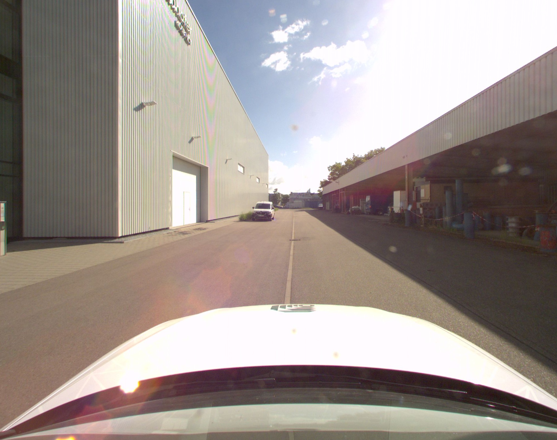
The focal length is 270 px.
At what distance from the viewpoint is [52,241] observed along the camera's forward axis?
10714mm

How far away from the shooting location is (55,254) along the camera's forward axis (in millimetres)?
8281

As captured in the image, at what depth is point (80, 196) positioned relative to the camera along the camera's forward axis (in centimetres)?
1086

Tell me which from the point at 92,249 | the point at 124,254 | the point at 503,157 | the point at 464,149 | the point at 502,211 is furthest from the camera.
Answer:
the point at 503,157

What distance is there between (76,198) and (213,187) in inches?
495

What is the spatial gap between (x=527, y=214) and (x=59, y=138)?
21.0m

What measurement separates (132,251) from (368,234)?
9588mm

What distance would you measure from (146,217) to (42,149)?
458cm

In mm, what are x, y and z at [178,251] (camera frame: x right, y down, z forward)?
(-3177, 967, 8800)

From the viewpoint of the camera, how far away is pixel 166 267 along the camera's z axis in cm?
665

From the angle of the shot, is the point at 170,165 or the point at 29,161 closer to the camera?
the point at 29,161

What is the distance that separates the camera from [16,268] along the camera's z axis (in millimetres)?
6409

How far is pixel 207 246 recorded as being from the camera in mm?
9797

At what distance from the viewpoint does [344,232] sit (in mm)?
13612

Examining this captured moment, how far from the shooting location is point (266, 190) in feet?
215

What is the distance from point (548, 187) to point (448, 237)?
14.9m

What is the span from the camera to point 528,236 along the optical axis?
29.8 ft

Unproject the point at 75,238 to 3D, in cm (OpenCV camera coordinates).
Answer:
(-807, 72, 1111)

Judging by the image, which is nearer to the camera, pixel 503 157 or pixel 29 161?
pixel 29 161

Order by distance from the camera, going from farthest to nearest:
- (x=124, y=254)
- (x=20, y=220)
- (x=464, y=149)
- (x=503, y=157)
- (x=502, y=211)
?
1. (x=503, y=157)
2. (x=464, y=149)
3. (x=502, y=211)
4. (x=20, y=220)
5. (x=124, y=254)

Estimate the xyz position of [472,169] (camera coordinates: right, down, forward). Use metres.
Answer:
(19.55, -5.05, 25.88)

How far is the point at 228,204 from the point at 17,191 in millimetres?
17890

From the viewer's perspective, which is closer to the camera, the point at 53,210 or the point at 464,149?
the point at 53,210
